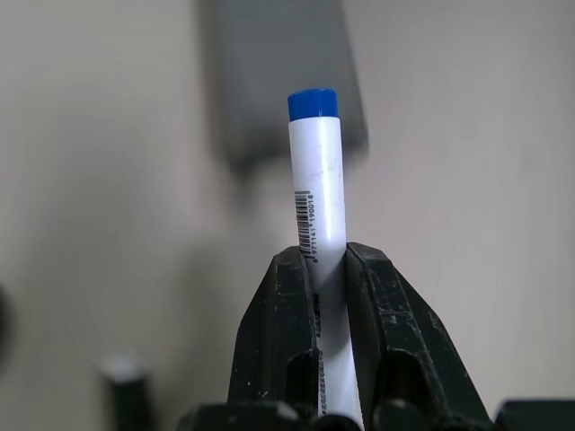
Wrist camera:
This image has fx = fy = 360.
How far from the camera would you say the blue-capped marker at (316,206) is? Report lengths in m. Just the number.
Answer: 0.091
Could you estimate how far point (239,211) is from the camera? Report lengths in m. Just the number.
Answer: 0.163
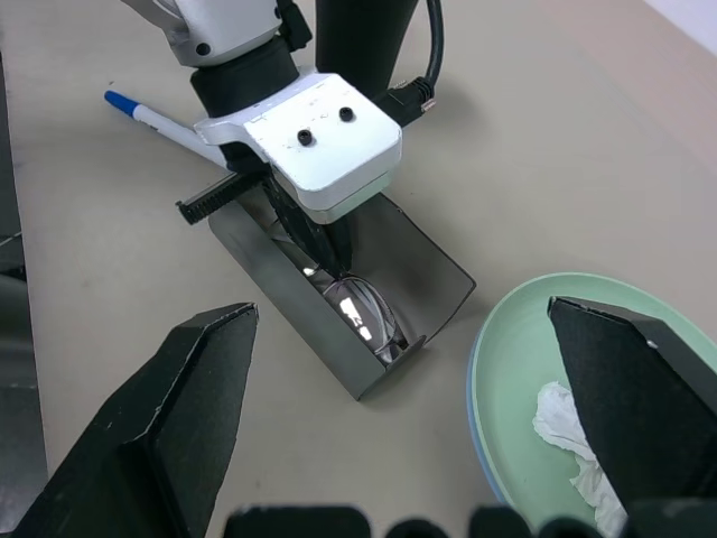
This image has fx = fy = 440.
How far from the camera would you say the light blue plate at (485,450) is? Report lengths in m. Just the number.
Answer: 0.225
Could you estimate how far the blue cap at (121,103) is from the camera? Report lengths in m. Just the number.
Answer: 0.349
